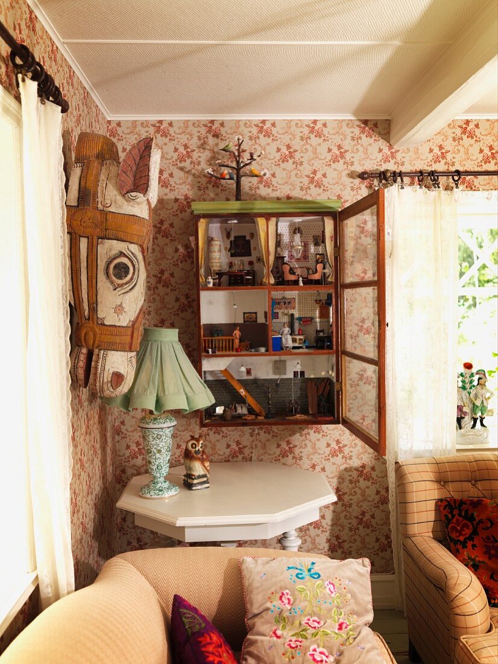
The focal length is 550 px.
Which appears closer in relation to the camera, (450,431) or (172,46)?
(172,46)

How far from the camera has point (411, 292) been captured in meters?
3.01

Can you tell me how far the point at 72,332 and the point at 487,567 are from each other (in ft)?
6.34

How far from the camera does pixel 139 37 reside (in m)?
2.07

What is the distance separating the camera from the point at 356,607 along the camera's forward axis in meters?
1.79

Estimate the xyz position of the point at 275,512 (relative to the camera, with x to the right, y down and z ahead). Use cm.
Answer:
(11, 74, 227)

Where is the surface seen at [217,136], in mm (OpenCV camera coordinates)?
(-170, -1050, 2984)

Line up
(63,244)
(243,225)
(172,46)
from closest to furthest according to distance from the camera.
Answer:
(63,244), (172,46), (243,225)

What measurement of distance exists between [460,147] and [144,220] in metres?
1.97

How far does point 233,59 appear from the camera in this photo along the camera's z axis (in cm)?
226

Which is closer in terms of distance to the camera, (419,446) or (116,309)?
(116,309)

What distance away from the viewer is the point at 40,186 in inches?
62.9

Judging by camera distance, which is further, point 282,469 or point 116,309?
point 282,469

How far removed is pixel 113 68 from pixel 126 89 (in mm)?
229

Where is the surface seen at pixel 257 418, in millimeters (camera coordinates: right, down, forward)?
(46, 450, 2902)

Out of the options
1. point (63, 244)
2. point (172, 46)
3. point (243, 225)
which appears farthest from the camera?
point (243, 225)

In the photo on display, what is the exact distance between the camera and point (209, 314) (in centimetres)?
289

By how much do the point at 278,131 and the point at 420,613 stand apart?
2.46m

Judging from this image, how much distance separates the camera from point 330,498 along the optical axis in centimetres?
248

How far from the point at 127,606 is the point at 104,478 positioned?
120cm

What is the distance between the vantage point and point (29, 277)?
1567 millimetres

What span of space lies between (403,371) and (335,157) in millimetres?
1218

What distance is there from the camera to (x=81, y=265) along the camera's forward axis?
191 cm
